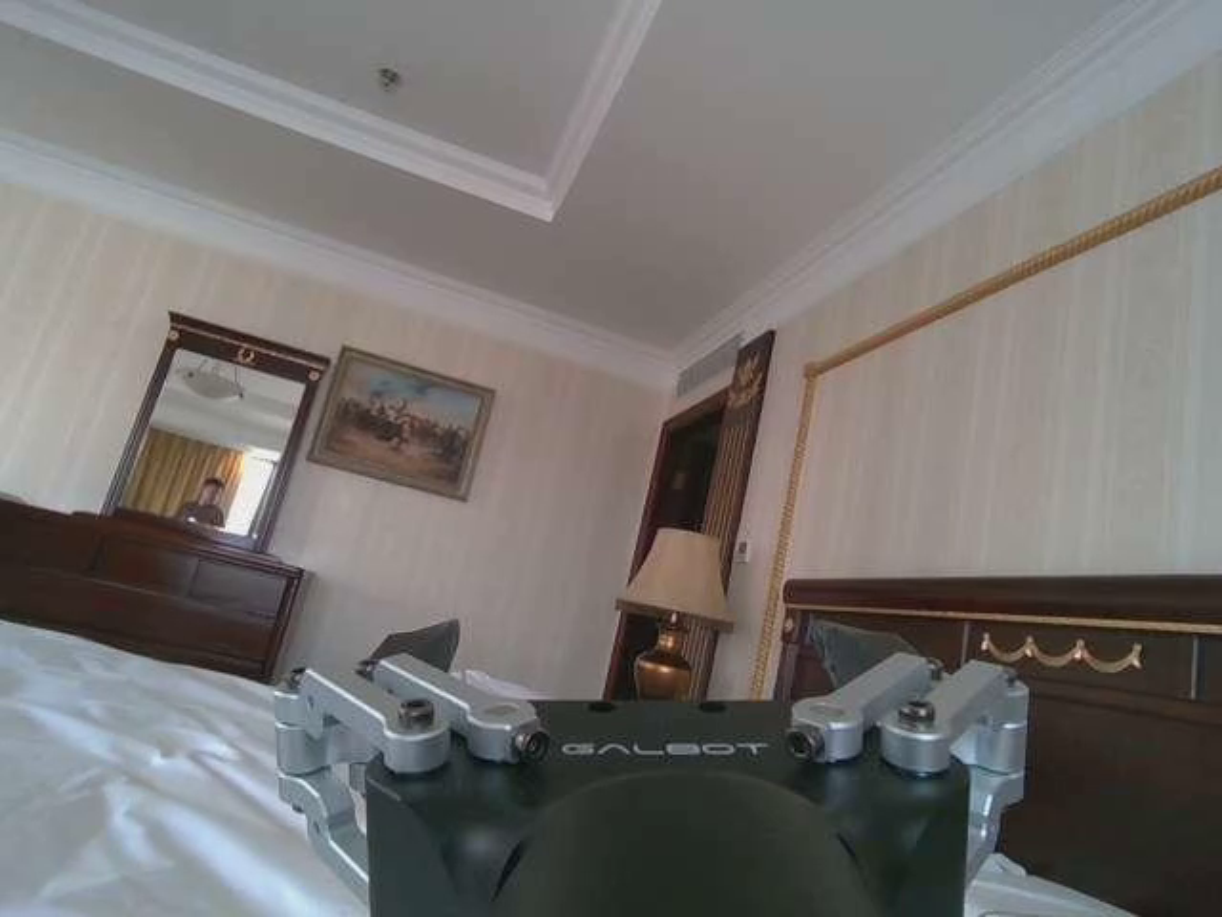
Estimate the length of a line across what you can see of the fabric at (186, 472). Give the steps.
Physical size ≈ 34.8 cm
Endpoints: (175, 514), (195, 441)
Apparent size = √((195 - 175)² + (514 - 441)²) = 76 px
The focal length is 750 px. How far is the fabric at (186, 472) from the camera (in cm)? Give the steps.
Distance = focal length · physical size / apparent size = 750 · 34.8 / 76 = 343.4 cm
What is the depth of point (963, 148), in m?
2.152
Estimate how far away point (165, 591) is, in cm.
294.8
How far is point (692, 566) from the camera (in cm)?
264.7
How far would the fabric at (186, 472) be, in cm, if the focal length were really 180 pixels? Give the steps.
Distance = focal length · physical size / apparent size = 180 · 34.8 / 76 = 82.4 cm
